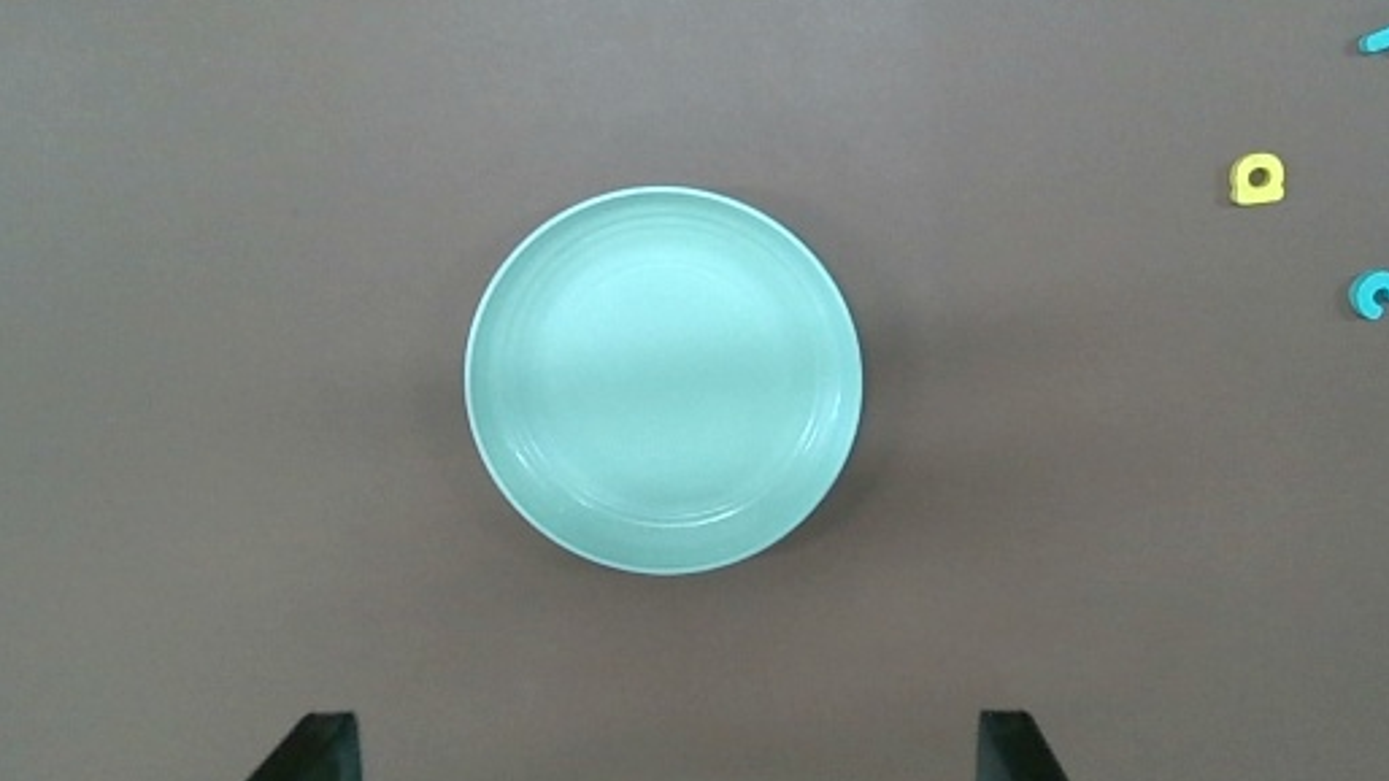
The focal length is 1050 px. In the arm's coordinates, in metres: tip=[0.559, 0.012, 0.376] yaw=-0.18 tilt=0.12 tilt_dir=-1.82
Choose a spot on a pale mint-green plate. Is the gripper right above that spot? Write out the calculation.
Pale mint-green plate: at (660, 355)
Spot straight below the gripper: (723, 306)
Gap right in the picture ~ -0.033 m
Gap up in the picture ~ -0.024 m
Picture right, in the arm's axes = (cos(yaw), sin(yaw)) = (cos(-0.18), sin(-0.18)) = (0.984, -0.179)
Picture up, in the arm's axes = (-sin(yaw), cos(yaw)) = (0.179, 0.984)
Move = gap right * picture right + gap up * picture up = -0.033 * (0.984, -0.179) + (-0.024) * (0.179, 0.984) = (-0.037, -0.018) m
Goal = tip + move = (0.559, 0.012) + (-0.037, -0.018) = (0.522, -0.006) m
Length of the move = sqrt((-0.037)**2 + (-0.018)**2) = 0.041 m
Lined up (within 0.02 m)? 0.041 >= 0.02, so no
